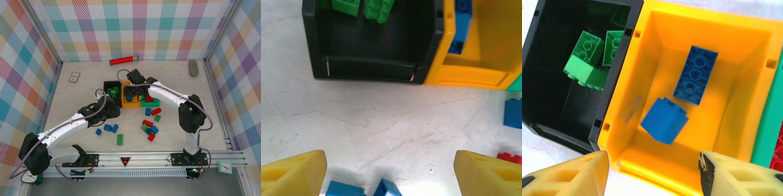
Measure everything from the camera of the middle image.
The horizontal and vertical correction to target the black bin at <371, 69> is 1.9 centimetres left and 2.6 centimetres up.
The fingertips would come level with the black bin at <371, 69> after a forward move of 9.5 centimetres.
